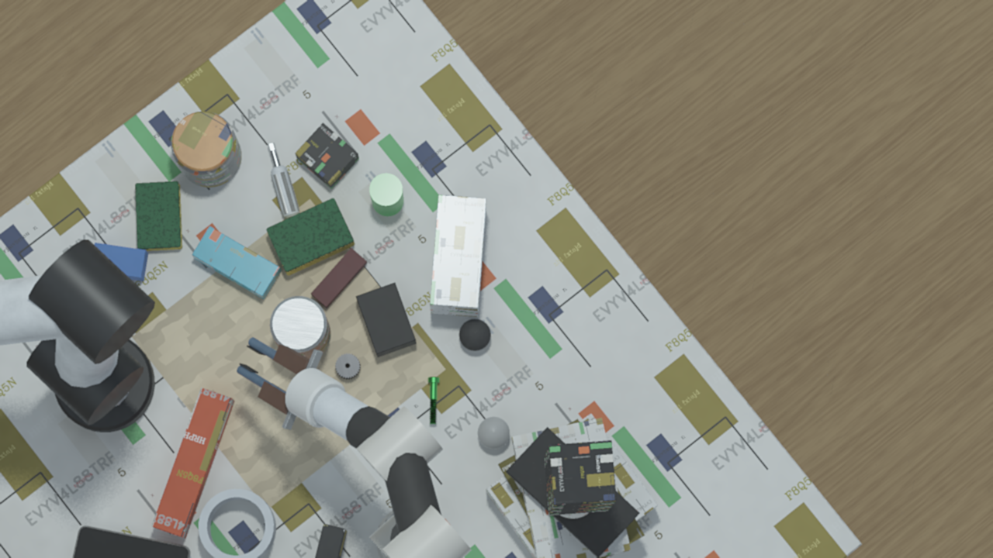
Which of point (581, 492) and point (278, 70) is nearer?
point (581, 492)

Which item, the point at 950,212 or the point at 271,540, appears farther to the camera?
the point at 950,212

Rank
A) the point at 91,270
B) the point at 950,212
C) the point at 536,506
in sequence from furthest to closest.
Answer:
1. the point at 950,212
2. the point at 536,506
3. the point at 91,270

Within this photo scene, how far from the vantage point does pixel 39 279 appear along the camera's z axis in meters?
3.041

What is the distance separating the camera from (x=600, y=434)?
3424 millimetres

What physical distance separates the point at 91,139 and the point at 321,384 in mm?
1380

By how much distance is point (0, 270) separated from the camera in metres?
3.545

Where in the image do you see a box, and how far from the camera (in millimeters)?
[326,156], 3531 millimeters

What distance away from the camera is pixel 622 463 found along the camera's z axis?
11.350 feet

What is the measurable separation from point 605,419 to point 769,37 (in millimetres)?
1223

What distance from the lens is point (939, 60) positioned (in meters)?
4.537

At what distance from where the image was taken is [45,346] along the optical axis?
10.782ft

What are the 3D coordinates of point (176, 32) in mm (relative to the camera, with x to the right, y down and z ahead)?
(-546, -421, 4530)

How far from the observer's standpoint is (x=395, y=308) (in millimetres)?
3503

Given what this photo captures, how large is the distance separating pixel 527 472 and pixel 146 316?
573 millimetres

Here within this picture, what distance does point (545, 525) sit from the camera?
11.176 feet

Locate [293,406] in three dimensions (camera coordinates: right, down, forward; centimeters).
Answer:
(-25.0, 15.8, 327.4)

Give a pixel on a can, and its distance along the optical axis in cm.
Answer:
[300,325], 342.7 cm

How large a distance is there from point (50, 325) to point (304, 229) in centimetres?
53.5
